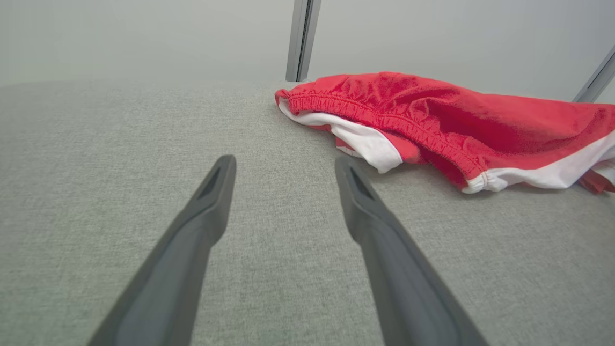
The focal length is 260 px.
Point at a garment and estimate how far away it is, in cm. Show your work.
Location: (500, 141)
Endpoints: (448, 178), (461, 87)
Span in pixels = √((461 − 448)² + (178 − 87)²) = 92 px
Physical span ≈ 7.9 cm
Depth = focal length × physical span / span in pixels = 260 × 7.9 / 92 = 22.3 cm
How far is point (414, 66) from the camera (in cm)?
74.5
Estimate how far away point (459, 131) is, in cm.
23.7
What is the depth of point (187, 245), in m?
0.068
